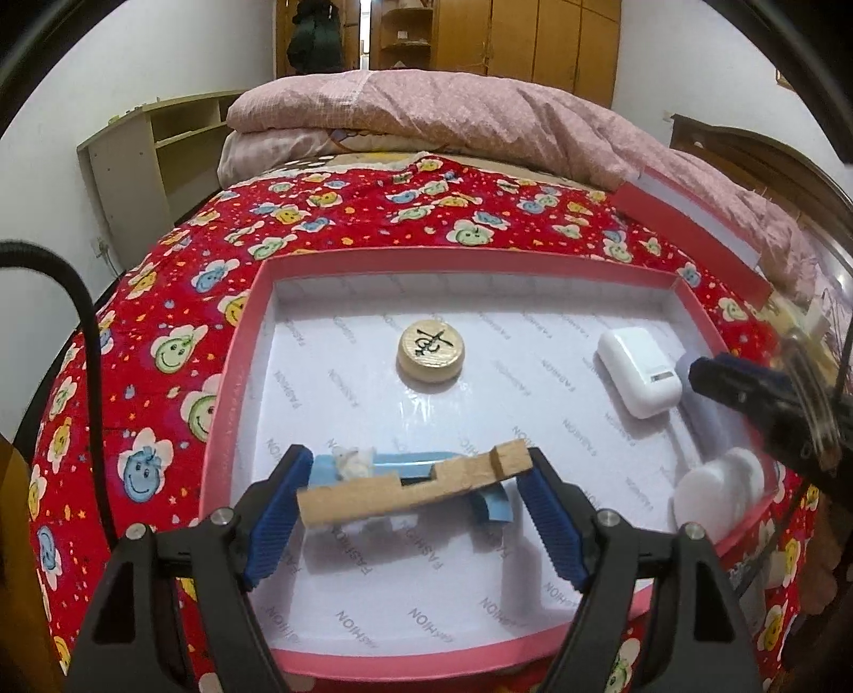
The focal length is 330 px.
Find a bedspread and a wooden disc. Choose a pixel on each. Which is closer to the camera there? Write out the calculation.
Bedspread: at (170, 319), depth ≈ 17.0 cm
Wooden disc: at (431, 352), depth ≈ 14.6 cm
Compare the depths: 14.6 < 17.0
Closer: wooden disc
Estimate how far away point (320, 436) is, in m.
0.131
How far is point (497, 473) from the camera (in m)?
0.099
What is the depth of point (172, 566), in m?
0.056
